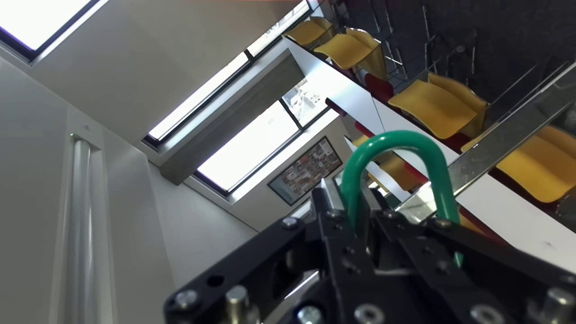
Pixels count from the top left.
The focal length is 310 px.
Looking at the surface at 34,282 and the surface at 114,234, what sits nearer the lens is the surface at 34,282.
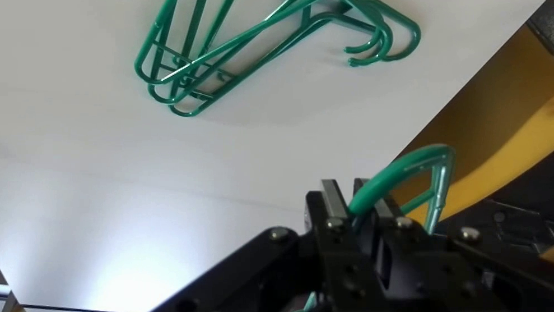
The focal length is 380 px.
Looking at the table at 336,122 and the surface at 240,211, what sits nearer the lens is the table at 336,122.
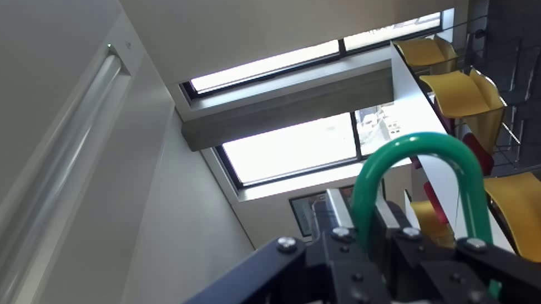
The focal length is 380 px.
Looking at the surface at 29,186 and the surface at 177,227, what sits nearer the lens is the surface at 29,186.
